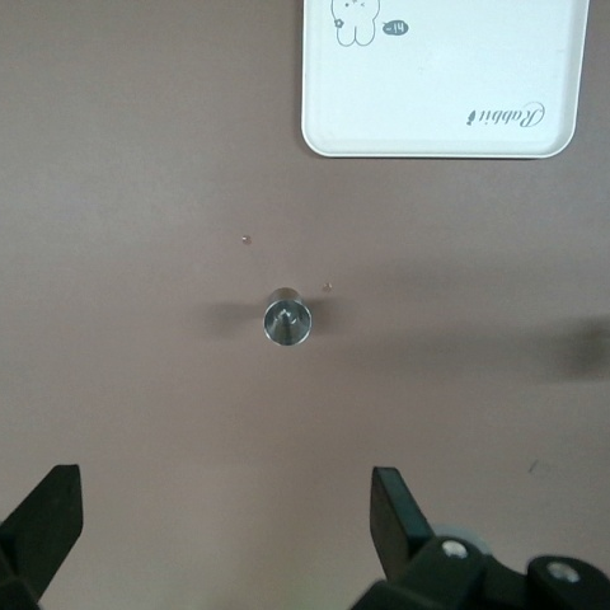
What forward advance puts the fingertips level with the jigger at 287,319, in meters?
Around 0.341 meters forward.
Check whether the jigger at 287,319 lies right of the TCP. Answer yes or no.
Yes.
